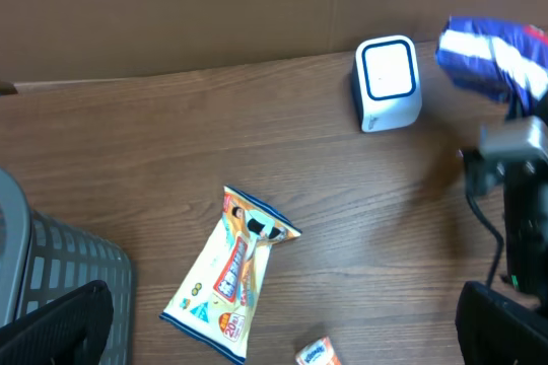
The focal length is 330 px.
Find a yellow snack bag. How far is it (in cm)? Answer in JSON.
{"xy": [210, 308], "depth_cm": 46.2}
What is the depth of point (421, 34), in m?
0.576
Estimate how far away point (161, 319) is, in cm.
49.3
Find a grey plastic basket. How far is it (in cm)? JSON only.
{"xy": [25, 258], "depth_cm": 24.9}
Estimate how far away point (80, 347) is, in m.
0.084
